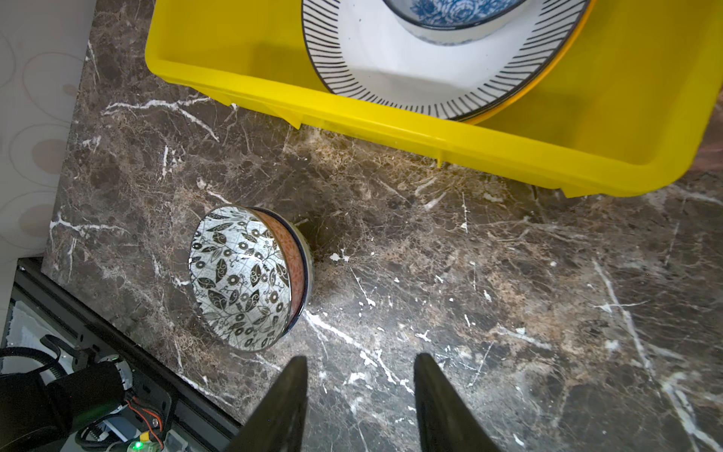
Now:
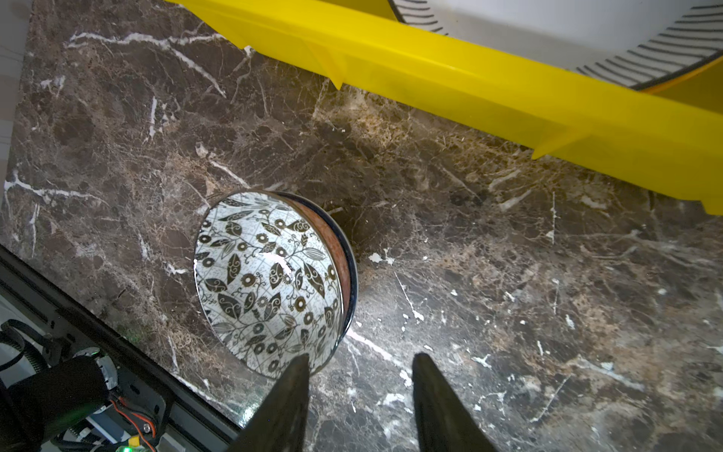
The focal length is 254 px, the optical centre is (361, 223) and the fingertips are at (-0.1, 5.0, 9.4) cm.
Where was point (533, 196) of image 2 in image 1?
[448, 197]
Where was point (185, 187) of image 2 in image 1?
[188, 213]
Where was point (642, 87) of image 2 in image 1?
[475, 113]
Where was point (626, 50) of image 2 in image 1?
[476, 88]
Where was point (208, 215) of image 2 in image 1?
[199, 227]
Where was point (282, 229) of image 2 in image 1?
[257, 237]
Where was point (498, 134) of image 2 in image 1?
[417, 152]
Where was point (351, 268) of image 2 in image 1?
[303, 259]
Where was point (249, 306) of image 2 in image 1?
[234, 301]
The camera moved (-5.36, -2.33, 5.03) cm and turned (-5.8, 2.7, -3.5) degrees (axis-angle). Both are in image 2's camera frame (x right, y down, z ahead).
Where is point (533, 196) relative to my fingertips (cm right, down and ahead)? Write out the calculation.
Match in image 1: (448, 197)
Lens distortion: small
Without the rotation = (448, 197) rotated by (5.8, -2.7, 3.5) degrees = (438, 176)
Disparity in x = 438 - 533 = -95 px
Pixels from centre = 438 - 361 = 77 px
Depth = (focal length · move right - pixels from centre · move ahead) / disparity = (254 · (-5.36) - 77 · 5.03) / (-95) = (-1361.44 - 387.31) / (-95) = -1748.75 / (-95) = 18.4 cm
Right of the camera ≈ 12.5 cm
Down from the camera ≈ -1.8 cm
From the fingertips = (right, down, depth) - fingertips = (12.5, -1.8, 18.4) - (-0.1, 5.0, 9.4) = (12.6, -6.8, 9.0) cm
Between the fingers? no
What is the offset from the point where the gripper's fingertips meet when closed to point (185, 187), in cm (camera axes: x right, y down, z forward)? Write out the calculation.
Match in image 1: (188, 213)
Lens distortion: small
Without the rotation = (188, 213) rotated by (5.8, -2.7, 3.5) degrees = (170, 175)
Disparity in x = 170 - 185 = -15 px
Pixels from centre = 170 - 361 = -191 px
Depth = (focal length · move right - pixels from centre · move ahead) / disparity = (254 · (-5.36) - (-191) · 5.03) / (-15) = (-1361.44 - (-960.73)) / (-15) = -400.71 / (-15) = 26.7 cm
Right of the camera ≈ -18.6 cm
Down from the camera ≈ -3.6 cm
From the fingertips = (right, down, depth) - fingertips = (-18.6, -3.6, 26.7) - (-0.1, 5.0, 9.4) = (-18.5, -8.6, 17.3) cm
Between the fingers? no
